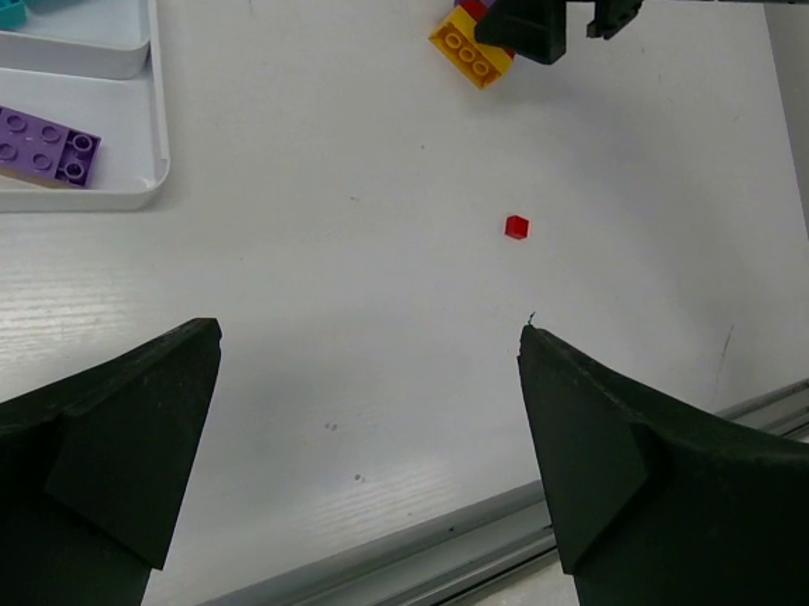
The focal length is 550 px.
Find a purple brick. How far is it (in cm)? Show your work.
Location: (23, 142)
Edges: (14, 176), (33, 116)
Size in the image = sqrt((33 - 14)**2 + (176 - 116)**2) = 63 px
Physical size ~ 3.4 cm
Depth = focal length * physical size / size in the image = 550 * 3.4 / 63 = 29.7 cm
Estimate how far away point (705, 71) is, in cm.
65.4
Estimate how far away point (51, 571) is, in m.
0.08
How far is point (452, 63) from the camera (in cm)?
46.2
